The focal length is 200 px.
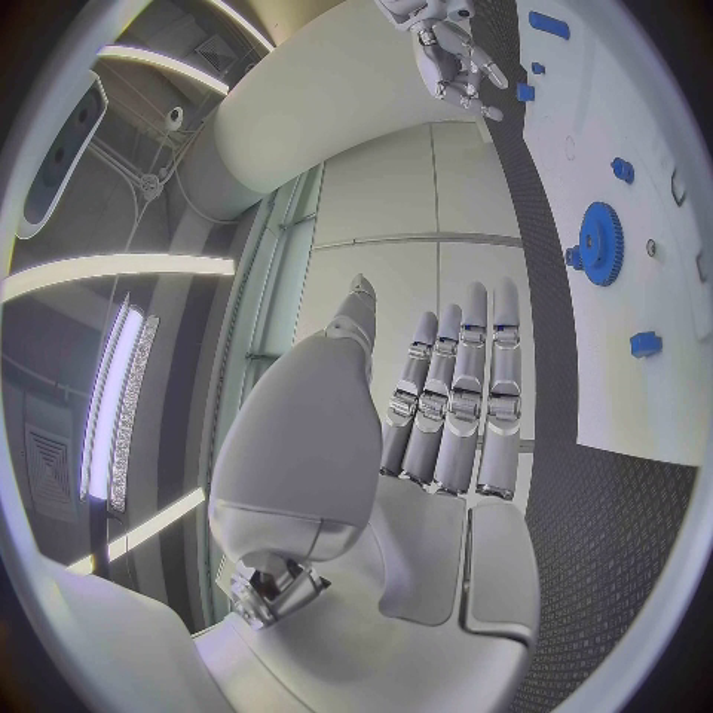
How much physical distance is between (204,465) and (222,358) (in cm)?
86.7

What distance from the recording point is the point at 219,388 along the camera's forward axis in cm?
168.6

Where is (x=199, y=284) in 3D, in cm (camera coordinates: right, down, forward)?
(-187.9, -70.4, 185.5)

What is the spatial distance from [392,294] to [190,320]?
221.0cm

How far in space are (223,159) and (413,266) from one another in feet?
5.45

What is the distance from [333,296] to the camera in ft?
3.93

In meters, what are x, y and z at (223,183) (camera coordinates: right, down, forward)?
(-1.285, -1.321, 1.359)

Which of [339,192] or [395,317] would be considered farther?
[339,192]

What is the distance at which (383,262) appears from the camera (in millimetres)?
1106

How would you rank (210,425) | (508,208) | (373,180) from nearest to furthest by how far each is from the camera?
(508,208), (373,180), (210,425)

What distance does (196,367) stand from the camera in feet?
5.62

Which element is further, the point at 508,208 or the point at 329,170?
the point at 329,170

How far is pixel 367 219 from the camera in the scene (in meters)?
1.20

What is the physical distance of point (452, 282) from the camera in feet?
3.09

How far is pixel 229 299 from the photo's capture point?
5.672 ft

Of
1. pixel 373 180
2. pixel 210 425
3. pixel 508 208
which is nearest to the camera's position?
pixel 508 208

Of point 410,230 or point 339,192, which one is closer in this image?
point 410,230

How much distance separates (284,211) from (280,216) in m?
0.10

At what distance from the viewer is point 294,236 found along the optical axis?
204.7cm

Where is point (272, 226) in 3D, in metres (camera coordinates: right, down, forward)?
(-1.065, -1.288, 2.105)

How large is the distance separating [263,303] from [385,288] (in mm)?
1572

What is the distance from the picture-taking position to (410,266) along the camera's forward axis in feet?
3.42

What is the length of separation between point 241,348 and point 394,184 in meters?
1.87
